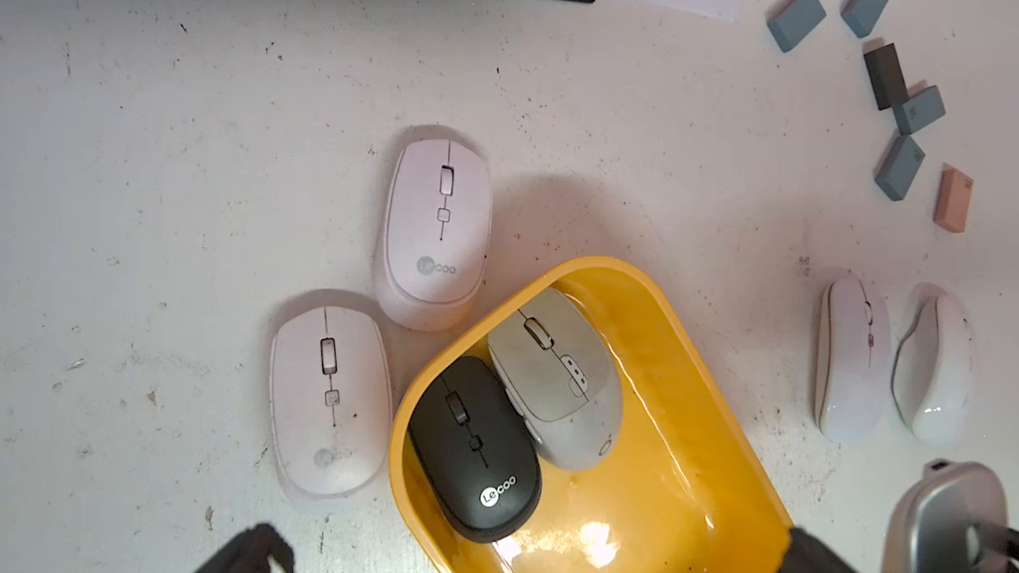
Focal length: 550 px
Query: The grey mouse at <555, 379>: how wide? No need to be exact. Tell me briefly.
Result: Maybe 6 centimetres.
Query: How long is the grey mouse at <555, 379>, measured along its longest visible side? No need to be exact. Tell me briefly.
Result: About 9 centimetres, I think.
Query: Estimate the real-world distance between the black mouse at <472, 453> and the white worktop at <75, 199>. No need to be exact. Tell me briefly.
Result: It's about 23 centimetres.
